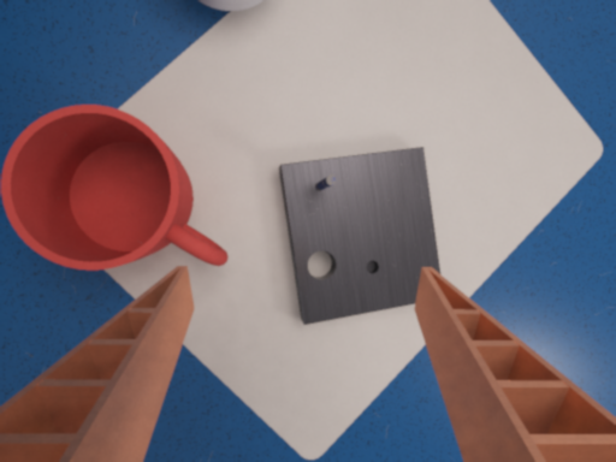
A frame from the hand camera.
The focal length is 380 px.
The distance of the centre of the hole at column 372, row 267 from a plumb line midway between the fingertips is 69 millimetres.
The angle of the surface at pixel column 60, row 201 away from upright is 2°.
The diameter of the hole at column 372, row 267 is 9 millimetres.
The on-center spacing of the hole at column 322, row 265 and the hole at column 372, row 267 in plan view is 36 millimetres.
